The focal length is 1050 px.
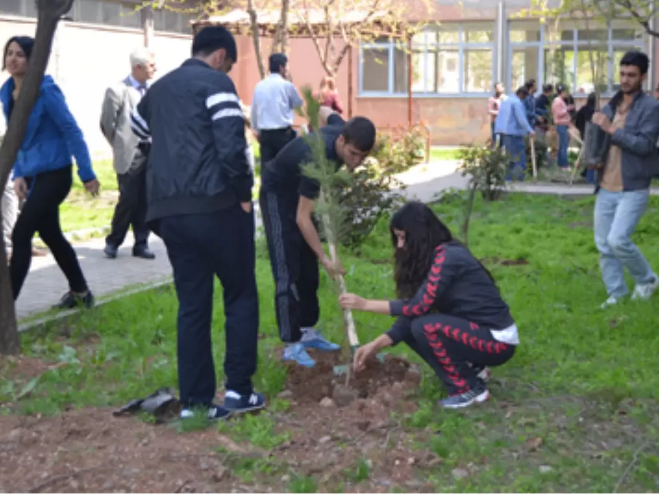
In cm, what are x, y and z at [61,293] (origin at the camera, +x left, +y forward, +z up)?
(217, 849, -38)

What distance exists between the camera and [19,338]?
6.73 metres

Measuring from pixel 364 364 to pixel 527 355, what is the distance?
1322 millimetres

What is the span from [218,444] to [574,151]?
22086mm

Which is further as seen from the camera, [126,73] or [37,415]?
[126,73]

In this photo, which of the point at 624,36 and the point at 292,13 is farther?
the point at 624,36

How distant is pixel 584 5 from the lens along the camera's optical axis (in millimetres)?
12552

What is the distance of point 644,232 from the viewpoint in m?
12.1

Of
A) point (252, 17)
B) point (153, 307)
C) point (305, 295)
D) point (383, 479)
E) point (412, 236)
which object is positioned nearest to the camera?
point (383, 479)

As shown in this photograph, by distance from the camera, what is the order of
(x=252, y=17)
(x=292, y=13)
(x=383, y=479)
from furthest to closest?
(x=292, y=13) > (x=252, y=17) > (x=383, y=479)

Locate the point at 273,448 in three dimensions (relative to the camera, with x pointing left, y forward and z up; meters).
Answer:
(0.26, 4.84, -0.93)

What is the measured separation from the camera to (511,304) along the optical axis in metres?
8.02

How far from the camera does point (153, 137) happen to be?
201 inches

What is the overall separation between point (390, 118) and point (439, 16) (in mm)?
3491

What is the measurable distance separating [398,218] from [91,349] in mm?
2514

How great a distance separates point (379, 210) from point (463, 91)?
2223cm

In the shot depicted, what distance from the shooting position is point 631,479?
442 centimetres

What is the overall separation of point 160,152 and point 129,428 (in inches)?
53.5

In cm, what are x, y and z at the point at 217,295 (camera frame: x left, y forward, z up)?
(90, 842, -39)

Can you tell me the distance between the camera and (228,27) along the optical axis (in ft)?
78.0

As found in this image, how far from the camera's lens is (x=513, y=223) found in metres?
12.8

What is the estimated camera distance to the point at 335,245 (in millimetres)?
5508

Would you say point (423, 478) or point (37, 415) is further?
point (37, 415)
